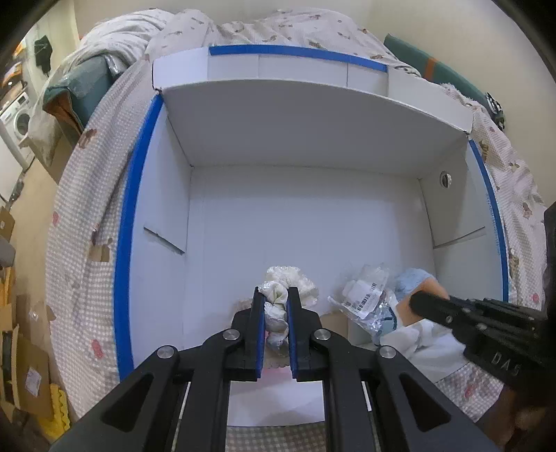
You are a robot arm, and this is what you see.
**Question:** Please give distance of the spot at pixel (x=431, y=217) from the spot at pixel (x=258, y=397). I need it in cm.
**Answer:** I get 31.3 centimetres.

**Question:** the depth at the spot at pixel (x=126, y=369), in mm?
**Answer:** 82 millimetres, roughly.

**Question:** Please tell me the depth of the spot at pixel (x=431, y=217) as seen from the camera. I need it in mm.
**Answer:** About 247 millimetres from the camera.

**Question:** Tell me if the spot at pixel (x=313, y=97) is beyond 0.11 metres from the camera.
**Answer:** Yep

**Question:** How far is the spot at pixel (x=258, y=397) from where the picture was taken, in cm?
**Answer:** Maybe 16.6 centimetres.

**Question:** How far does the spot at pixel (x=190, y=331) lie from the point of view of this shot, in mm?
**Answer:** That's 192 millimetres.

